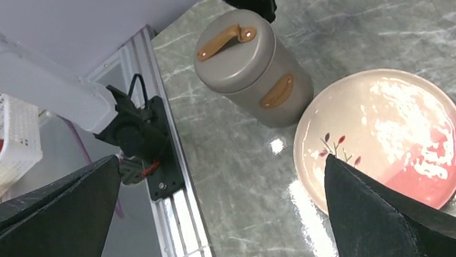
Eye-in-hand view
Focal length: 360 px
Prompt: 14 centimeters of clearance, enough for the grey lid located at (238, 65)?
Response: yep

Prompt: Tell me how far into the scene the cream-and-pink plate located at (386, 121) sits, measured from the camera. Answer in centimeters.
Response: About 45.9 centimeters.

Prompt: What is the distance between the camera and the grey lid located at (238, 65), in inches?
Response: Close to 16.3 inches.

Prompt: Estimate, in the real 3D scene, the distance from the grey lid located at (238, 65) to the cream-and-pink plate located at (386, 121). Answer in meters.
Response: That's roughly 0.206 meters.

